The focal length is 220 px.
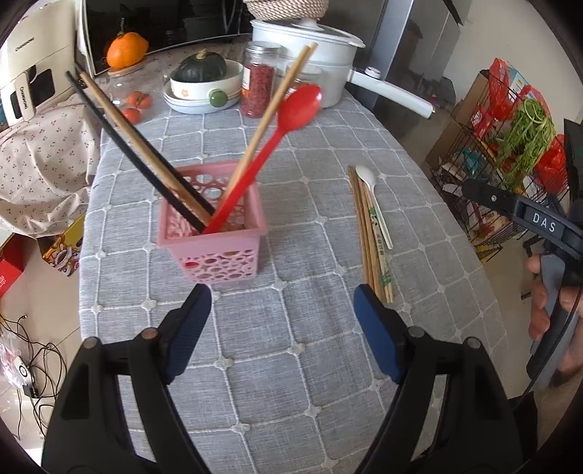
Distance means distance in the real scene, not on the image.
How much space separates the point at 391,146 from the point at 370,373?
1.363 ft

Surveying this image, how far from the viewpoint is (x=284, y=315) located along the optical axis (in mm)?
215

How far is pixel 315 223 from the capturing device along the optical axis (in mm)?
280

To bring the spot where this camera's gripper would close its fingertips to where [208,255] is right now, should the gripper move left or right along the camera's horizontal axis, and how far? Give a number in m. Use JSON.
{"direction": "left", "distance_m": 0.056}

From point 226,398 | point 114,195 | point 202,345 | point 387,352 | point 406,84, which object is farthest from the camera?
point 406,84

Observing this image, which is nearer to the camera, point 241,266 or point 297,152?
point 241,266

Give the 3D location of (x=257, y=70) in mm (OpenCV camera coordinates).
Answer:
(-40, -264, 305)

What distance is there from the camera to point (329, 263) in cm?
25.3

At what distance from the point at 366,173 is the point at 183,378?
0.364 meters

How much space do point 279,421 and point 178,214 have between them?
0.210 metres

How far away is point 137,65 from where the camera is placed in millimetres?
259

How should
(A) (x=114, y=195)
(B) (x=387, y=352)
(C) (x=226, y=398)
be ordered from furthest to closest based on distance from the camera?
1. (A) (x=114, y=195)
2. (C) (x=226, y=398)
3. (B) (x=387, y=352)

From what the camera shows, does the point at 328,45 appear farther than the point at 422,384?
Yes

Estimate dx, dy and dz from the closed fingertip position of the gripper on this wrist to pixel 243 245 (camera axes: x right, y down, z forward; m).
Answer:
(-0.028, -0.023, 0.032)

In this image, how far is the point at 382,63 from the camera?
1.412 ft

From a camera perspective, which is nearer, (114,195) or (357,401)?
(357,401)

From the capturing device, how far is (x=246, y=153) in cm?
16.5

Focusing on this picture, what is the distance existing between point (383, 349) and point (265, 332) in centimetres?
15.3

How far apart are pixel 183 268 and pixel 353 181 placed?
0.878ft

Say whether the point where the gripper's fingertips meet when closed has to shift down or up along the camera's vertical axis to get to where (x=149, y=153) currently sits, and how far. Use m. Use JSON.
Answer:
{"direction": "up", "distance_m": 0.091}

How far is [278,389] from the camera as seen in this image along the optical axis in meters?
0.172

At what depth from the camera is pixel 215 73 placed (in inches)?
13.03

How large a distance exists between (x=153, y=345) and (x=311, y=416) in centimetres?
18.5

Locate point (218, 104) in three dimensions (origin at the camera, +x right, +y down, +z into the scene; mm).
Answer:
(-103, -204, 316)

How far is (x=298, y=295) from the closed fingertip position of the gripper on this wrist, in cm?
10.5

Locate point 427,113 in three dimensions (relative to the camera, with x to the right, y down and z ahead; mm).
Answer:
(325, -257, 371)

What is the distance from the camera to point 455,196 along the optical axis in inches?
19.20
